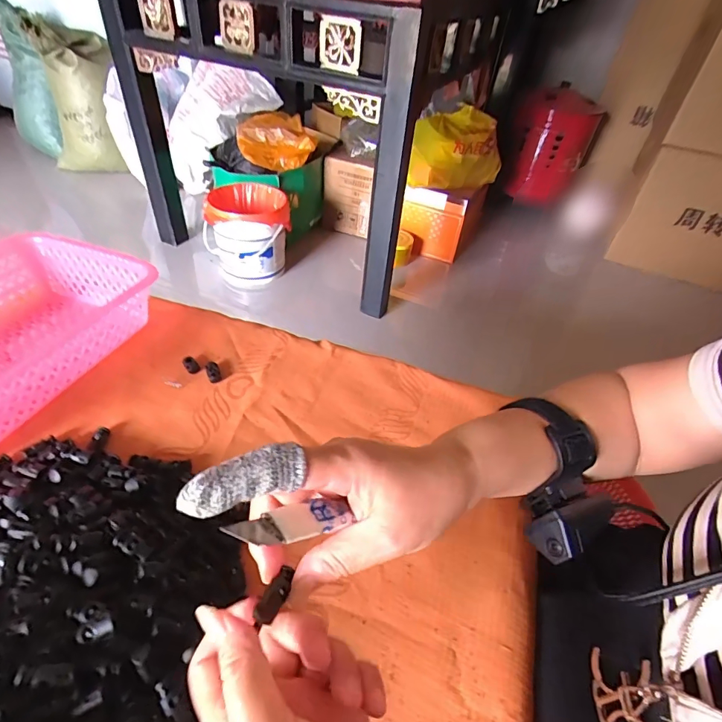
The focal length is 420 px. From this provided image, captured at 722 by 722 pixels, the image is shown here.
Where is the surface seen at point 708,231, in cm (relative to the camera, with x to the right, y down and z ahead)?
(137.5, -51.4, 167.3)

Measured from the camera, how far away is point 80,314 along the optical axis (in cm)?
54.8

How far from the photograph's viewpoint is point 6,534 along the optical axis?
0.993 ft

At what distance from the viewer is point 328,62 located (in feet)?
3.331

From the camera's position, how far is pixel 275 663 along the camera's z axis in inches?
8.12

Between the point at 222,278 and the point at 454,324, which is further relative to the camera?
the point at 454,324

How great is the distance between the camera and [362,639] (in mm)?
305

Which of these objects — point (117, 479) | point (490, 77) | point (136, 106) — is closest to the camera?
point (117, 479)

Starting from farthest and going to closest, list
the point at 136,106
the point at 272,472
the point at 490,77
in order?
1. the point at 490,77
2. the point at 136,106
3. the point at 272,472

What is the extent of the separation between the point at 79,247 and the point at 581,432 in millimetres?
587

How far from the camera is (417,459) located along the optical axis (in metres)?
0.235

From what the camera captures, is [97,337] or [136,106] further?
[136,106]

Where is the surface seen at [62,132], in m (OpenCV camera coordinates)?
(-1.374, -1.053, 1.944)

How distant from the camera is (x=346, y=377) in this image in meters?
0.498

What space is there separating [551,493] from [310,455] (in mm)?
180

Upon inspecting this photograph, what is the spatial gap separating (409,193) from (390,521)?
165.8cm

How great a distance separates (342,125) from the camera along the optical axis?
179.9cm

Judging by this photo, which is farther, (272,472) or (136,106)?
(136,106)

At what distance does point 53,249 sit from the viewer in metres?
0.537

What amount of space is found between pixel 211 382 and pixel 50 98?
2.304m

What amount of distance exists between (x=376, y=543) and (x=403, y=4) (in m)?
1.086

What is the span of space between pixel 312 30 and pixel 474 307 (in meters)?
1.336

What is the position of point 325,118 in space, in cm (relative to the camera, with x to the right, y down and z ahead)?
(-16.1, -110.2, 192.3)
